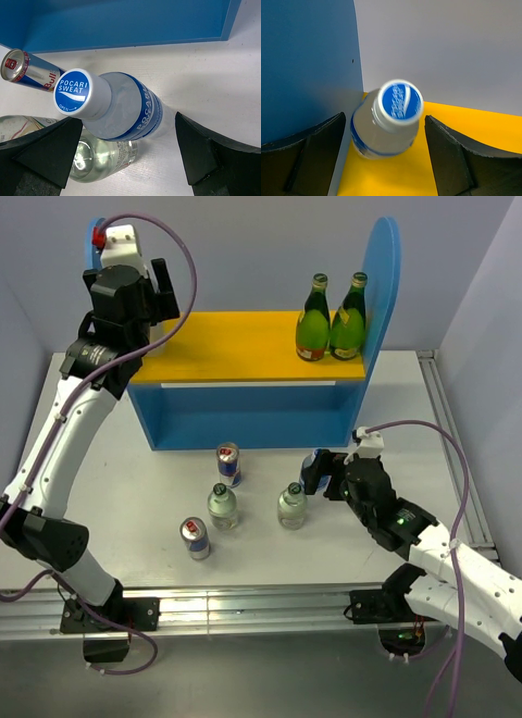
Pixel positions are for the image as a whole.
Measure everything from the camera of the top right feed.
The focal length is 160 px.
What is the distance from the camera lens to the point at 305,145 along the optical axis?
0.082 metres

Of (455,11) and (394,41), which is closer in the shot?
(455,11)

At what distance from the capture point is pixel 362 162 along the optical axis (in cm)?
27.3

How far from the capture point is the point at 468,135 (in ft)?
1.035

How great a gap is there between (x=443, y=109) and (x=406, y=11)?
0.722 ft

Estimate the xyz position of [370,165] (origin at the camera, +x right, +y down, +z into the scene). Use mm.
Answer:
(-35, 114, 272)

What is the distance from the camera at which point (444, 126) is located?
0.113 meters

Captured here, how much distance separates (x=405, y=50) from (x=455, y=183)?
14.16 inches

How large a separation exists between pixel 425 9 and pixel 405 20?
4.8 centimetres

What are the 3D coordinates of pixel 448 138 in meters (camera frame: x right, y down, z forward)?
(0.033, 0.023, 0.090)

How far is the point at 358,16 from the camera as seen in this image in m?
0.362

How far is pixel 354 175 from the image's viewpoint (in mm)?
262

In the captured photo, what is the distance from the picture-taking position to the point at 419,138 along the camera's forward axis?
0.996ft

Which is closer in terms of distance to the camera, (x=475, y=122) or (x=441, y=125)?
(x=441, y=125)

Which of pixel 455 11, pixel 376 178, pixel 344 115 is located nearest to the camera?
pixel 344 115

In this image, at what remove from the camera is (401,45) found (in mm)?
394
